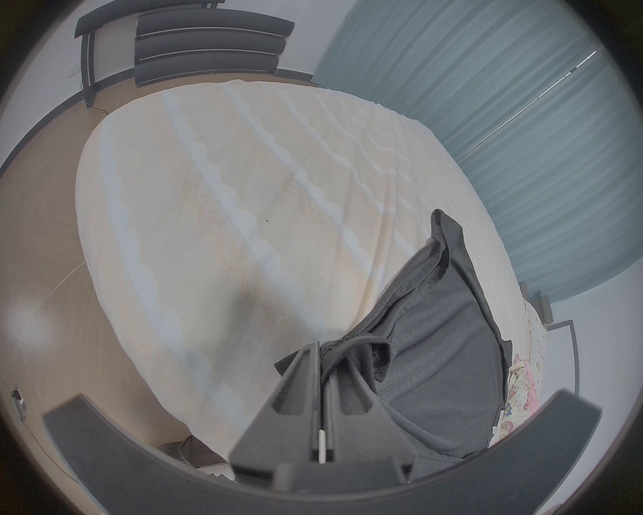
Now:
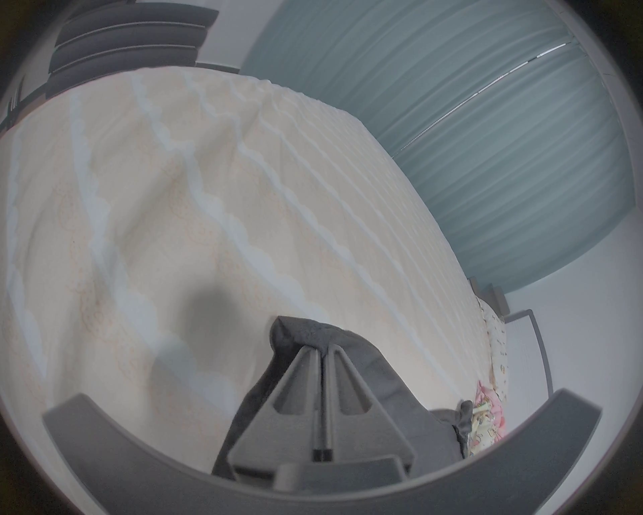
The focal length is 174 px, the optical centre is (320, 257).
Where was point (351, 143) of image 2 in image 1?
[431, 152]
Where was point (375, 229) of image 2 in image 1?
[453, 205]
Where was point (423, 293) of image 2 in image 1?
[479, 250]
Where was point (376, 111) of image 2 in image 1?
[441, 119]
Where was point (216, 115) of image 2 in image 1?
[385, 135]
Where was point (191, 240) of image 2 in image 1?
[408, 186]
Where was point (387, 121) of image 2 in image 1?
[450, 128]
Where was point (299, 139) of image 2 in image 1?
[413, 151]
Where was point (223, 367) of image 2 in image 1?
[425, 223]
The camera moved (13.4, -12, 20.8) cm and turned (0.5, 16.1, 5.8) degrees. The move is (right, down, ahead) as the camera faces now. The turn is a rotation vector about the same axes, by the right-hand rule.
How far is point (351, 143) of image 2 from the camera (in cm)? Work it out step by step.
Match in image 1: (431, 152)
Lens distortion: too large to triangulate
Depth ≈ 41.6 cm
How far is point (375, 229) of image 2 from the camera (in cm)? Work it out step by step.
Match in image 1: (453, 205)
Lens distortion: too large to triangulate
Depth ≈ 25.2 cm
